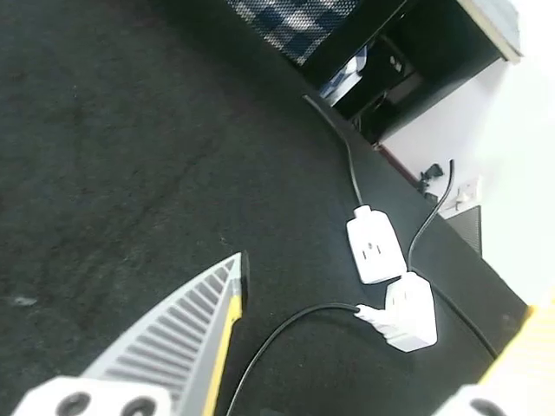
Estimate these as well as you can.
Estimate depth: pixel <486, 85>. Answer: 123.6 cm.
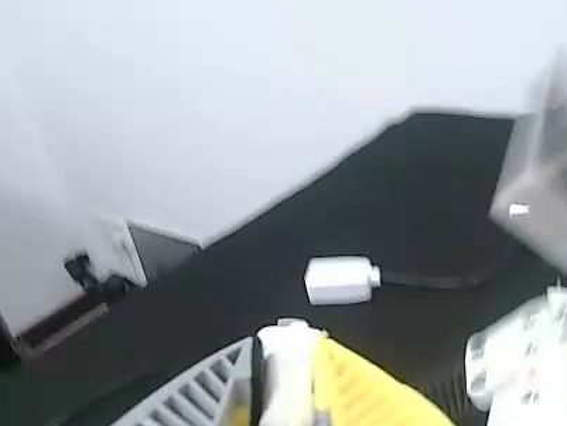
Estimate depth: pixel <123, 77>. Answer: 129.3 cm.
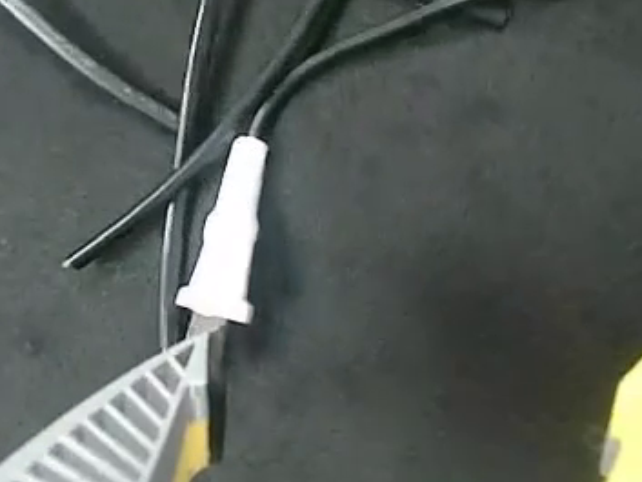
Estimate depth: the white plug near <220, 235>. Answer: 16.6 cm.
